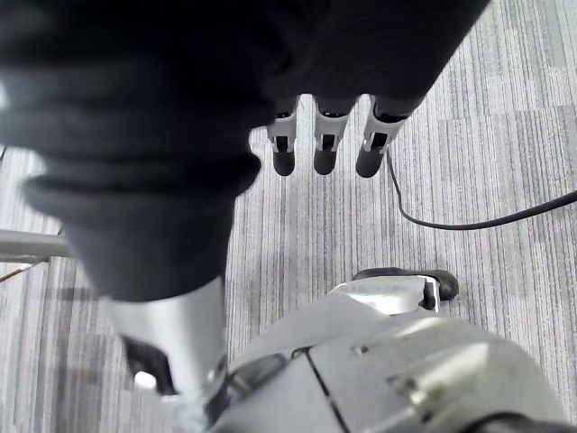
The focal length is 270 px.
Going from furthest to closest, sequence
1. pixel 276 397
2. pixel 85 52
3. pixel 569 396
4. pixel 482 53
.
pixel 482 53 → pixel 569 396 → pixel 276 397 → pixel 85 52

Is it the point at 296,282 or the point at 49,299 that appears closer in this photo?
the point at 296,282

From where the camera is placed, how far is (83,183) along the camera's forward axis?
0.05 metres

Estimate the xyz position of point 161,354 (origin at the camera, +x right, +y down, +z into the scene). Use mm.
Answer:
(-31, 33, 71)

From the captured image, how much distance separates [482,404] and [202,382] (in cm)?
8.9

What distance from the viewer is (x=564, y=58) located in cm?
50.7

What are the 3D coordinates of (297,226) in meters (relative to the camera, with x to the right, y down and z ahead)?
(0.039, 0.000, 0.612)

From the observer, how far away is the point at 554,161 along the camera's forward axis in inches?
19.41

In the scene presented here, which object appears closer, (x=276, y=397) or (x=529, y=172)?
(x=276, y=397)

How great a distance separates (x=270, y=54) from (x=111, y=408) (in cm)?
89.3

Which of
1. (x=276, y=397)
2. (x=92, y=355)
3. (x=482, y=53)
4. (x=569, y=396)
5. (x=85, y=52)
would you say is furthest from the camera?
(x=92, y=355)

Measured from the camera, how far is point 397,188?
0.56 meters

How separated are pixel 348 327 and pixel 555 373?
1.861ft

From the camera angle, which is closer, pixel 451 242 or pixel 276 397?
pixel 276 397

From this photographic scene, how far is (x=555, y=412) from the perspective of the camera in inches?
3.65

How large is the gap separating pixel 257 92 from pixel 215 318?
58 millimetres

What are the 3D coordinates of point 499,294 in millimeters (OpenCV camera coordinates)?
(393, 122, 490)

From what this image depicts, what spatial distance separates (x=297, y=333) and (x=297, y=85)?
11.4cm

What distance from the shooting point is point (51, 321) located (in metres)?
0.77

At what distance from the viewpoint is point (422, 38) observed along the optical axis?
6.5cm

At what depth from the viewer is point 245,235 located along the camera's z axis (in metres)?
0.64

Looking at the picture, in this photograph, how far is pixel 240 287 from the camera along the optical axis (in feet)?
2.06

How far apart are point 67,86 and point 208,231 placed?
1.41 inches
